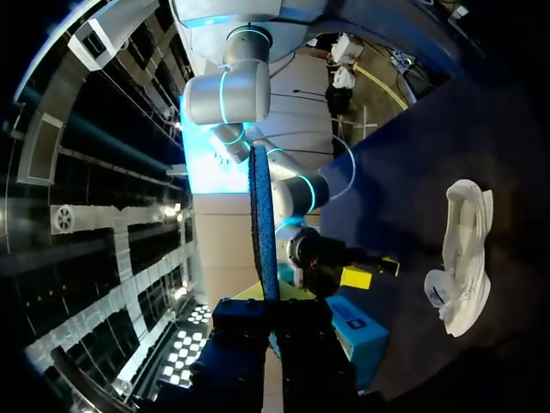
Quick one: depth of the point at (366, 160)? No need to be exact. Somewhere near 58 centimeters.
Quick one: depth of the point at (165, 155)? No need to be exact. Somewhere near 508 centimeters.
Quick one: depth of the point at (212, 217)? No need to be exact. Somewhere near 221 centimeters.
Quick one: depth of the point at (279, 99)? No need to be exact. Somewhere near 209 centimeters.
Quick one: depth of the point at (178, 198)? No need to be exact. Somewhere near 596 centimeters.
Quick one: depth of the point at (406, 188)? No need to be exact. Somewhere near 39 centimeters.
